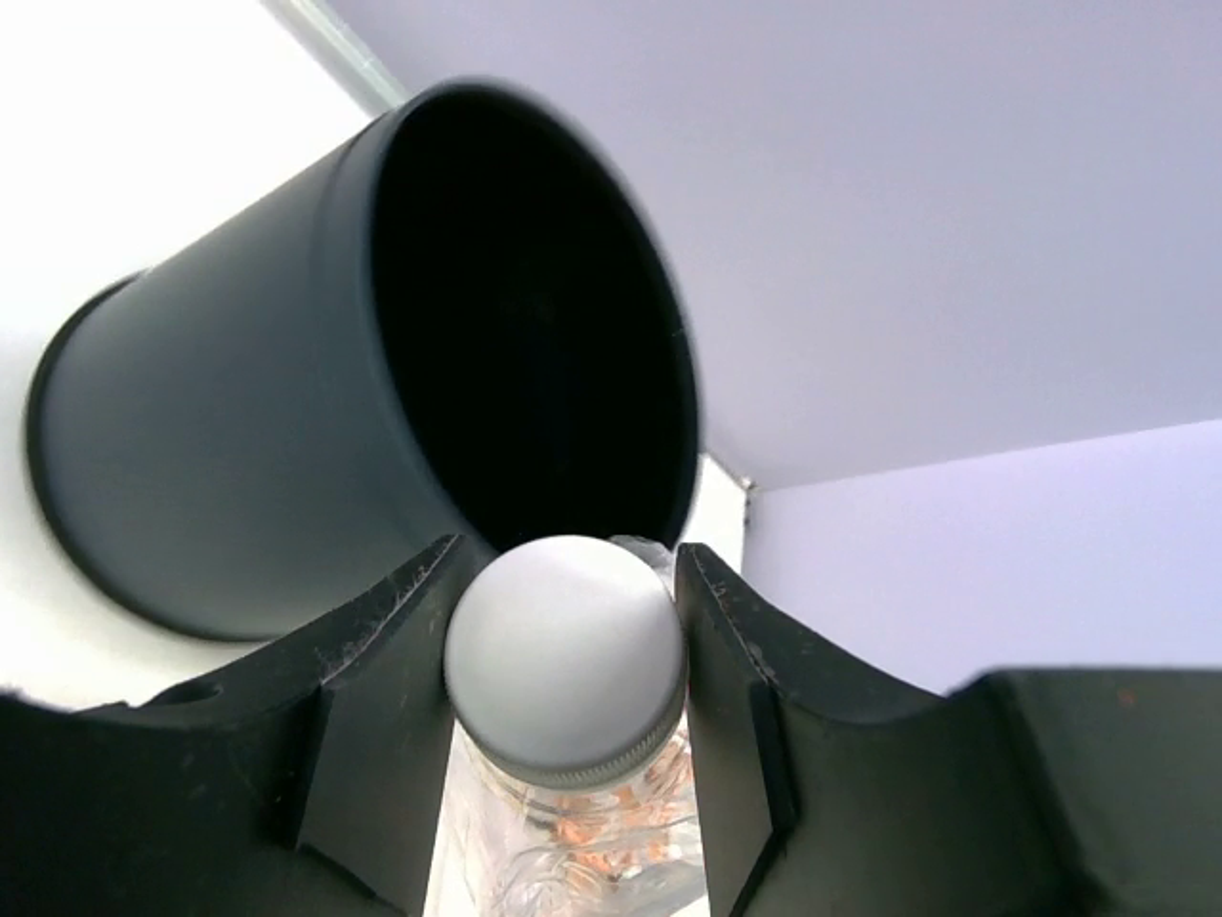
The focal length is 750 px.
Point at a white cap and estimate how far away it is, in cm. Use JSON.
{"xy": [566, 658], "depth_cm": 12.3}
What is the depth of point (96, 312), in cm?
38.3
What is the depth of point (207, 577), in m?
0.333
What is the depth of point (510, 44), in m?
0.552
